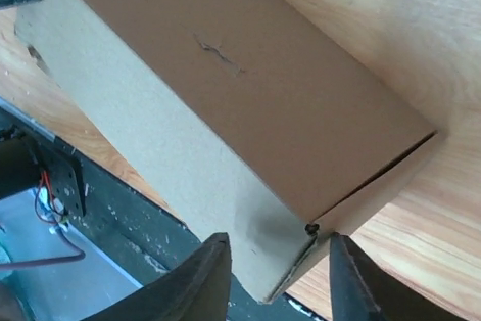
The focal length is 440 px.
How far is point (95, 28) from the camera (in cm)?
17.1
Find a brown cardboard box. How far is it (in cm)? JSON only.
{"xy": [272, 140], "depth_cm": 15.5}
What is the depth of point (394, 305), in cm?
8.4
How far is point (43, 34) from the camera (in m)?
0.199
